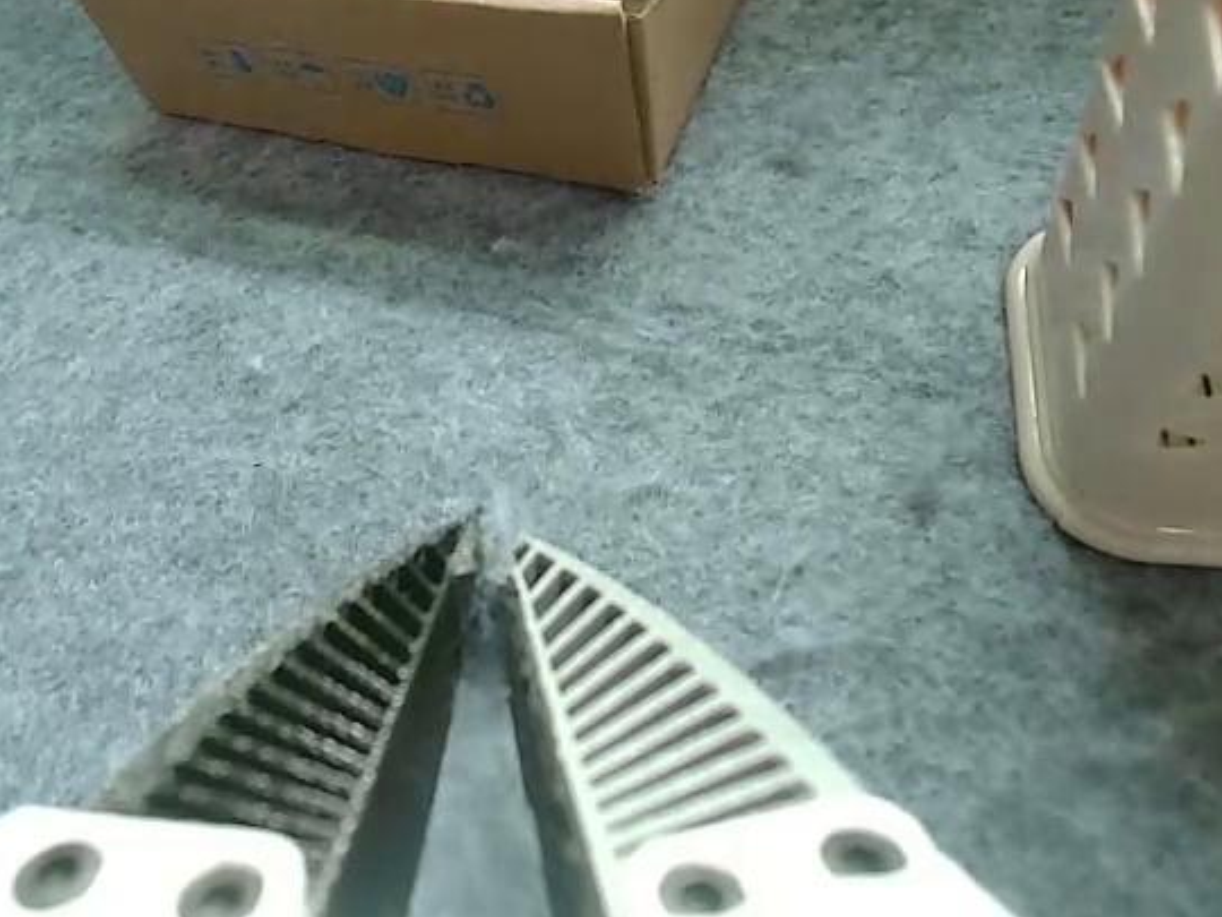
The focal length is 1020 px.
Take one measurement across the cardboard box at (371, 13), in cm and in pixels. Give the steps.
Physical size ≈ 16.0 cm
Edge pixels: (89, 13), (729, 13)
Size in pixels = 729 - 89 = 640 px
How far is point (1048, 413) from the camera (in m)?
0.18
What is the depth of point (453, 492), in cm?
20.6
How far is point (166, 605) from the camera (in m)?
0.20
